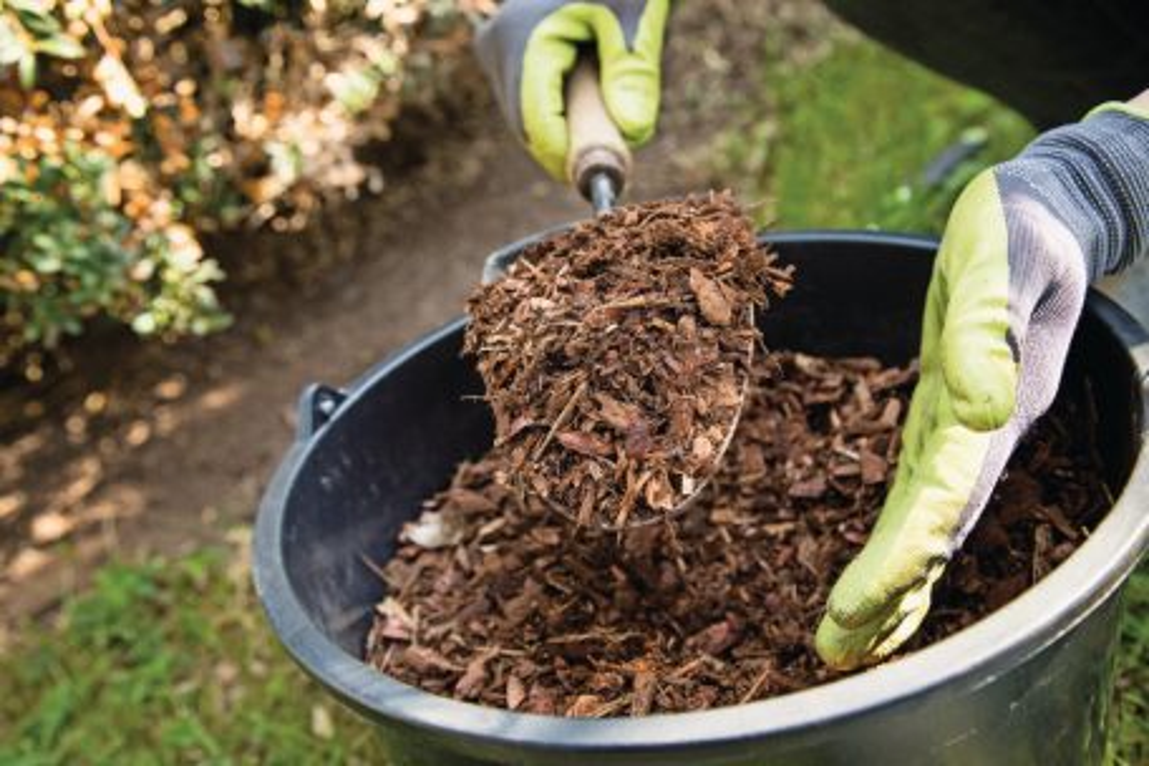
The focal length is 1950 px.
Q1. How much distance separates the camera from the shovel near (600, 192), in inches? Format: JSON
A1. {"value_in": 36.9}

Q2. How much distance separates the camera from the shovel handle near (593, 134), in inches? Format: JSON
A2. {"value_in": 37.9}

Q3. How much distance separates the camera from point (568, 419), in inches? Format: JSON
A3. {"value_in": 32.5}

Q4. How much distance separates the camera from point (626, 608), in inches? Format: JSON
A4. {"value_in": 34.8}

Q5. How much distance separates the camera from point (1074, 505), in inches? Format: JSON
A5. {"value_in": 33.9}

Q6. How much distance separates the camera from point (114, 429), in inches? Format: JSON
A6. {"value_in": 51.7}

